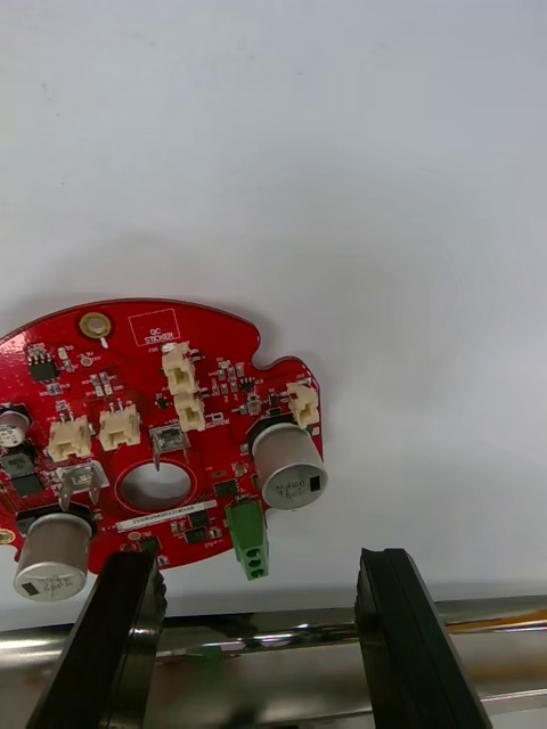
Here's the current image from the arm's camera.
Operator: How far does the camera sit from the spot at (498,582)?
a: 0.038 metres
b: 0.082 metres
c: 0.018 metres
d: 0.176 metres
Robot: d
Operator: Tell me the distance from the viewpoint to the spot at (239,346).
a: 0.100 metres
b: 0.146 metres
Robot: a
Operator: Give the depth of the spot at (312,131) relative to the camera.
a: 0.209 metres
b: 0.099 metres
Robot: b
Operator: Estimate depth: the spot at (276,122).
a: 0.060 metres
b: 0.097 metres
Robot: b
Operator: What is the depth value of the spot at (307,224)?
a: 0.235 metres
b: 0.107 metres
c: 0.049 metres
Robot: b
Operator: does the spot at (252,652) exceed 0.21 metres in distance from the camera
a: No
b: Yes
Robot: a
